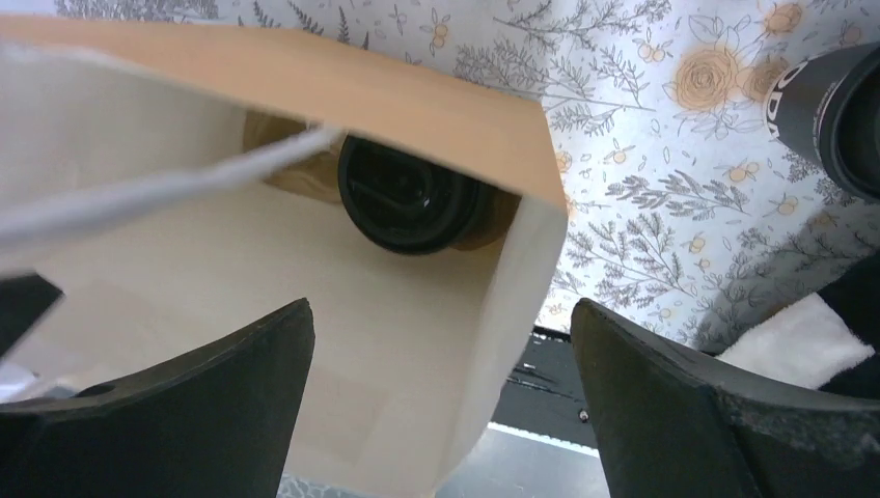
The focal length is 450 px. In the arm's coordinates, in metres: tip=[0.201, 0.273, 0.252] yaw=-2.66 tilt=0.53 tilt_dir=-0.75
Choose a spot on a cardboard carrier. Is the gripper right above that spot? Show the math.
Cardboard carrier: at (413, 355)
Going straight down, the gripper lands at: (482, 215)
Gap right in the picture ~ -0.026 m
Gap up in the picture ~ -0.055 m
Picture right, in the arm's axes = (cos(yaw), sin(yaw)) = (cos(-2.66), sin(-2.66)) = (-0.886, -0.463)
Picture up, in the arm's axes = (-sin(yaw), cos(yaw)) = (0.463, -0.886)
Move = gap right * picture right + gap up * picture up = -0.026 * (-0.886, -0.463) + (-0.055) * (0.463, -0.886) = (-0.002, 0.061) m
New position = tip + move = (0.201, 0.273) + (-0.002, 0.061) = (0.199, 0.334) m
Length of the move = sqrt((-0.002)**2 + 0.061**2) = 0.061 m
Lined up (within 0.02 m)? 0.061 >= 0.02, so no
